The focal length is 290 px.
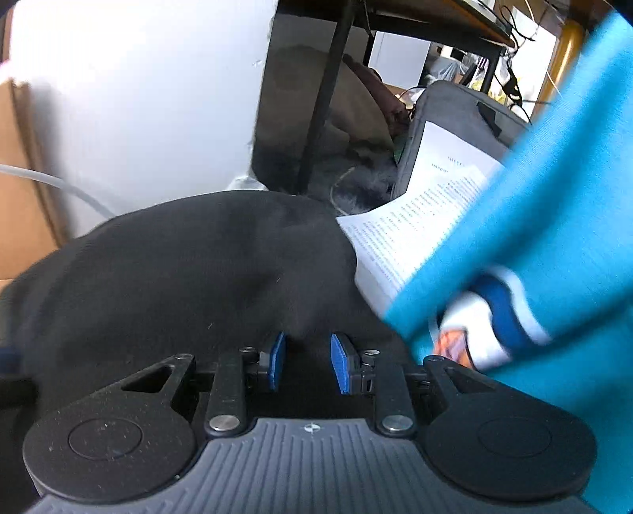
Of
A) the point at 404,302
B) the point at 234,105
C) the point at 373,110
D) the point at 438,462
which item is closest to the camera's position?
the point at 438,462

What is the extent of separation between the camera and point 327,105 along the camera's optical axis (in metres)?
0.348

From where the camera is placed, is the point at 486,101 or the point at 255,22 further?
the point at 486,101

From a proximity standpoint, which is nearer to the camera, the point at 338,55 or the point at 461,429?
the point at 461,429

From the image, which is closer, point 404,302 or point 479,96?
point 404,302

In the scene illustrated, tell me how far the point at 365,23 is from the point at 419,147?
316 mm

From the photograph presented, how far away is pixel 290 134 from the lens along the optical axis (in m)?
0.461

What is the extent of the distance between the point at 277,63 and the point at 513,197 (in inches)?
21.14

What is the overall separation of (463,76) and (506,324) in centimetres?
282.5

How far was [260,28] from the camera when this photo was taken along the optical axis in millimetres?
168

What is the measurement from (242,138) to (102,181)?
131mm

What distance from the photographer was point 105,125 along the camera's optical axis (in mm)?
170

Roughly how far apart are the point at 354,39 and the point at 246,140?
575 mm

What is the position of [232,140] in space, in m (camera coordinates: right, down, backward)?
(-0.069, -0.110, -0.231)

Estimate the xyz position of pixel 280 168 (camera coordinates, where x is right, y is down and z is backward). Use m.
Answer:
(-0.056, -0.170, -0.483)

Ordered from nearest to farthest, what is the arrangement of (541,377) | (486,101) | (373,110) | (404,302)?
(541,377) < (404,302) < (486,101) < (373,110)

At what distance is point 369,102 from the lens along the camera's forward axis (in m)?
0.527

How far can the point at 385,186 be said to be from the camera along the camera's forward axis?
0.545 meters

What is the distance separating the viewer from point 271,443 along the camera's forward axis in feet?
0.165

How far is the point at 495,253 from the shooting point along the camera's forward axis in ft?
0.295

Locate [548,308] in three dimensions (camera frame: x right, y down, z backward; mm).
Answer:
(72, 12, -68)

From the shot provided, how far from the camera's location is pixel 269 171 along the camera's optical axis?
473mm

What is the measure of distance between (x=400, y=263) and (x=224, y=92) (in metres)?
0.241
